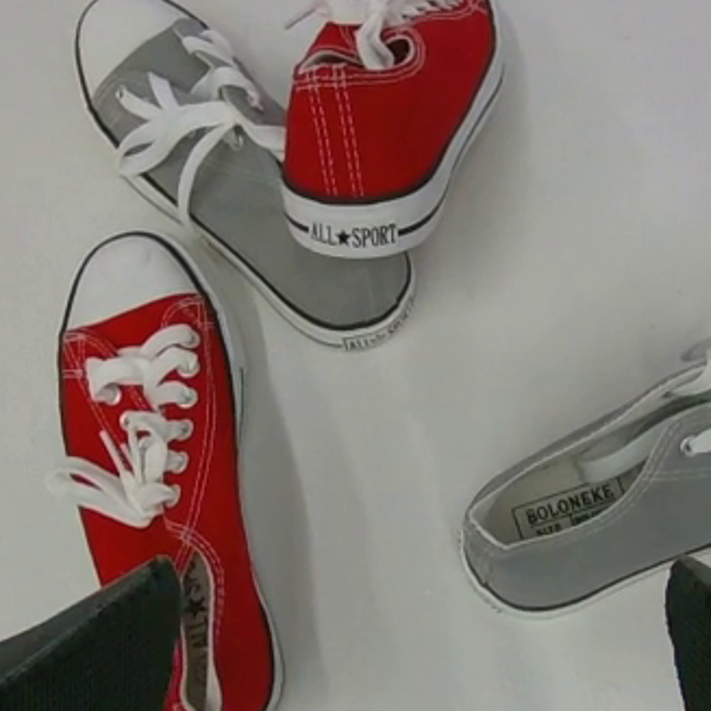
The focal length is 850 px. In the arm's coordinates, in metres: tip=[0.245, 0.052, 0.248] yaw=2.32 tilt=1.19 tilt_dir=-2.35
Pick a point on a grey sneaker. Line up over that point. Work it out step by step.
Grey sneaker: pixel (194, 129)
Spot straight below the gripper: (472, 678)
Offset right in the image ≈ -0.122 m
Offset up in the image ≈ 0.249 m
Image right, in the arm's axes = (cos(yaw), sin(yaw)) = (cos(2.32), sin(2.32)) = (-0.681, 0.732)
Image up, in the arm's axes = (-sin(yaw), cos(yaw)) = (-0.732, -0.681)
Move = offset right × image right + offset up × image up = -0.122 × (-0.681, 0.732) + 0.249 × (-0.732, -0.681) = (-0.099, -0.259) m
New position = tip + move = (0.245, 0.052) + (-0.099, -0.259) = (0.146, -0.207) m
Distance to move = √((-0.099)² + (-0.259)²) = 0.277 m
Lined up before moving (within 0.02 m)? 0.277 ≥ 0.02, so no
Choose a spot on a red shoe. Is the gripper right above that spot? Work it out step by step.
Red shoe: pixel (151, 348)
Spot straight below the gripper: (472, 678)
Offset right in the image ≈ -0.139 m
Offset up in the image ≈ 0.143 m
Image right, in the arm's axes = (cos(yaw), sin(yaw)) = (cos(2.32), sin(2.32)) = (-0.681, 0.732)
Image up, in the arm's axes = (-sin(yaw), cos(yaw)) = (-0.732, -0.681)
Move = offset right × image right + offset up × image up = -0.139 × (-0.681, 0.732) + 0.143 × (-0.732, -0.681) = (-0.010, -0.199) m
New position = tip + move = (0.245, 0.052) + (-0.010, -0.199) = (0.235, -0.147) m
Distance to move = √((-0.010)² + (-0.199)²) = 0.199 m
Lined up (within 0.02 m)? 0.199 ≥ 0.02, so no
